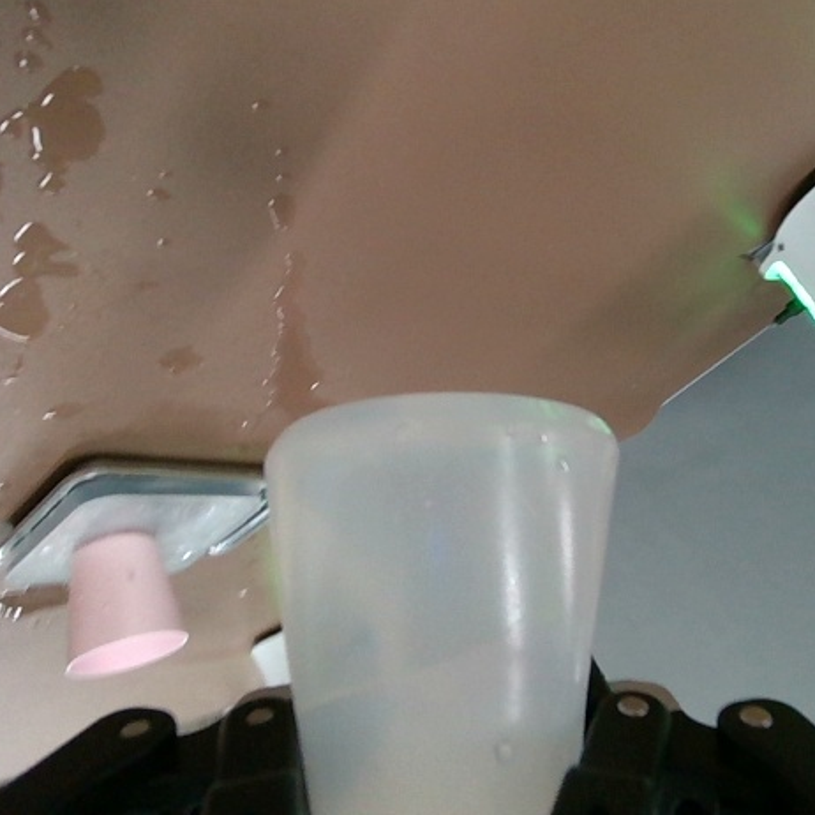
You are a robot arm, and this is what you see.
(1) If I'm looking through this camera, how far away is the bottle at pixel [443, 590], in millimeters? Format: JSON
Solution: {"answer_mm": 110}
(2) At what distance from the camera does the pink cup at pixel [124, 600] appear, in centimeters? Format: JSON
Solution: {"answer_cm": 47.0}
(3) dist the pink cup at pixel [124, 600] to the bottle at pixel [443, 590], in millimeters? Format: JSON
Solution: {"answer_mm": 458}
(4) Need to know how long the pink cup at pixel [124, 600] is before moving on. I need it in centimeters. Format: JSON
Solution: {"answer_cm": 9.9}
